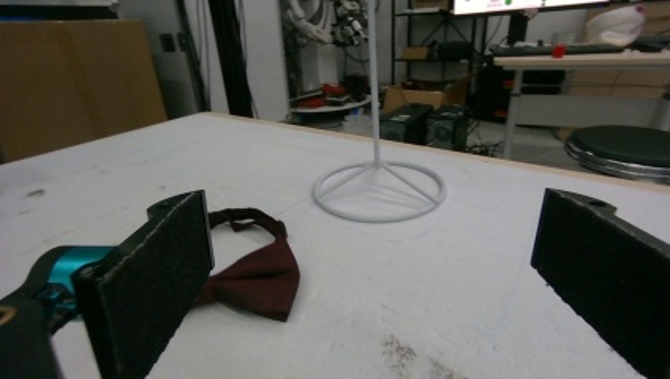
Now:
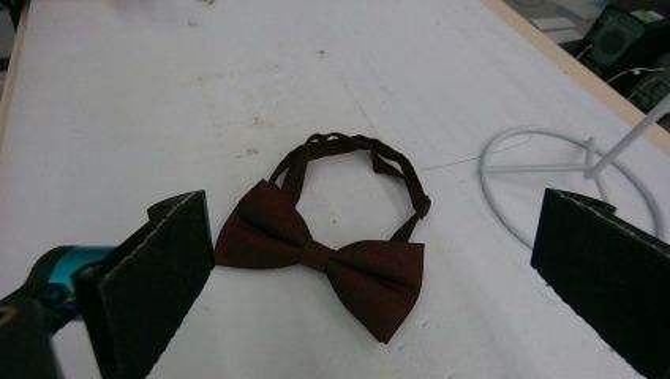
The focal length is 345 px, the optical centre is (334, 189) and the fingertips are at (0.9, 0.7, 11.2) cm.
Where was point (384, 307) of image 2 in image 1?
[275, 291]
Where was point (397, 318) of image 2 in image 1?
[288, 293]
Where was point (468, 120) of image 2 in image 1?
[294, 181]
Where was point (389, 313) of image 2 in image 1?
[281, 293]
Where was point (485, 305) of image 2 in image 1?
[356, 263]
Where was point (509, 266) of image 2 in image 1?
[363, 237]
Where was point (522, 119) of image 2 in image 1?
[329, 166]
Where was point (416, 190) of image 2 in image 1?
[269, 222]
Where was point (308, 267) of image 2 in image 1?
[202, 305]
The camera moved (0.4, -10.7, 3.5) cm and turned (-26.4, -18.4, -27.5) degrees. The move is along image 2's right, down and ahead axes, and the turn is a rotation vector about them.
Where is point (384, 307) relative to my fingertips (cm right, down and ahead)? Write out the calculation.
Same point in image 1: (275, 291)
Lens distortion: small
With the camera's turn undone = (275, 291) rotated by (26.4, 18.4, 27.5) degrees = (383, 122)
Parallax in y = 122 - 307 = -185 px
Pixels from centre = 122 - 189 = -67 px
Depth = (focal length × move down - pixels from centre × move ahead) / parallax = (345 × (-10.7) - (-67) × 3.5) / (-185) = (-3691.5 - (-234.5)) / (-185) = -3457 / (-185) = 18.7 cm
Right of the camera = (x - centre x) × depth / focal length = (384 - 334) × 18.7 / 345 = 2.7 cm
Down from the camera = (y - centre y) × depth / focal length = (307 - 189) × 18.7 / 345 = 6.4 cm
From the fingertips = (right, down, depth) - fingertips = (2.7, 6.4, 18.7) - (0.9, 0.7, 11.2) = (1.8, 5.7, 7.5) cm
If I closed now, would that point be between the fingertips? no
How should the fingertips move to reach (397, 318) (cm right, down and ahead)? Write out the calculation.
Same point in image 1: (288, 293)
Lens distortion: small
With the camera's turn undone = (288, 293) rotated by (26.4, 18.4, 27.5) degrees = (393, 130)
Parallax in y = 130 - 318 = -188 px
Pixels from centre = 130 - 189 = -59 px
Depth = (focal length × move down - pixels from centre × move ahead) / parallax = (345 × (-10.7) - (-59) × 3.5) / (-188) = (-3691.5 - (-206.5)) / (-188) = -3485 / (-188) = 18.5 cm
Right of the camera = (x - centre x) × depth / focal length = (397 - 334) × 18.5 / 345 = 3.4 cm
Down from the camera = (y - centre y) × depth / focal length = (318 - 189) × 18.5 / 345 = 6.9 cm
From the fingertips = (right, down, depth) - fingertips = (3.4, 6.9, 18.5) - (0.9, 0.7, 11.2) = (2.5, 6.2, 7.3) cm
If I closed now, would that point be between the fingertips? no
